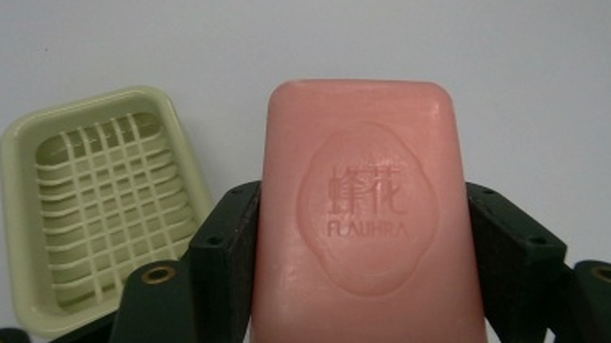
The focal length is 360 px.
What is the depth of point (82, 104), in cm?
19.0
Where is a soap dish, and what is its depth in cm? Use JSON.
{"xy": [109, 199], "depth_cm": 18.2}
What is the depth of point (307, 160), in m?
0.083
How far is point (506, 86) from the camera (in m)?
0.271
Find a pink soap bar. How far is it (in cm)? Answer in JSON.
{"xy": [367, 304], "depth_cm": 7.3}
